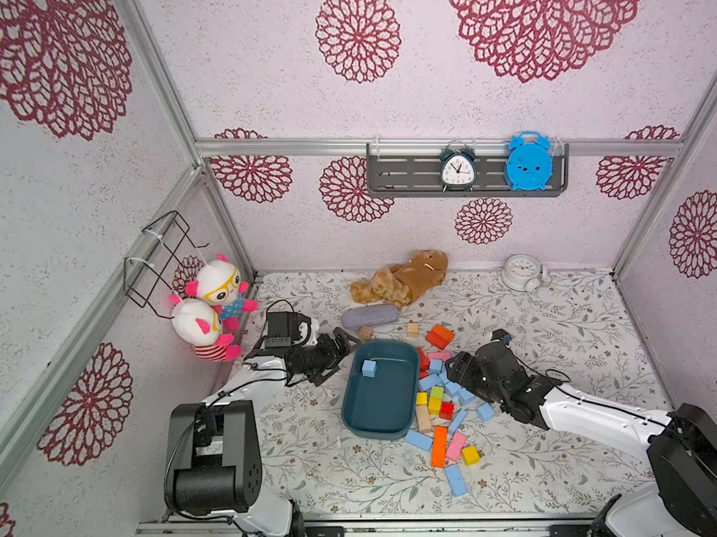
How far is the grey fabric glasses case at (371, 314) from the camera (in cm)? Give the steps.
Endpoints: (342, 318), (400, 310)
Actual size ≈ 16.7 cm
Apparent size = √((400 - 342)² + (318 - 310)²) = 59 px
Focal length ≈ 390 px
Depth = focal length × actual size / apparent size = 390 × 16.7 / 59 = 110.4 cm
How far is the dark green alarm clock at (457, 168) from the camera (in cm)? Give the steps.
Endpoints: (457, 149), (457, 188)
Actual size ≈ 9.1 cm
Apparent size = 188 - 149 = 39 px
Depth = focal length × actual size / apparent size = 390 × 9.1 / 39 = 91.0 cm
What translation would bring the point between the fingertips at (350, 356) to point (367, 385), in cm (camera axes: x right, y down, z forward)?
3.3, 8.0, 6.1
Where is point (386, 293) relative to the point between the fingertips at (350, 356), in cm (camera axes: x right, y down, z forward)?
7.9, -15.4, 9.7
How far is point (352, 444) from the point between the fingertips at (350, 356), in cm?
20.3
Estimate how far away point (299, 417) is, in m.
0.93
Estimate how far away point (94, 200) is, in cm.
67.5
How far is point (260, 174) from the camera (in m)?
1.02
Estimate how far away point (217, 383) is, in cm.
102.6
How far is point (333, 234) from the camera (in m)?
1.17
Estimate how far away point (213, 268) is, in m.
0.95
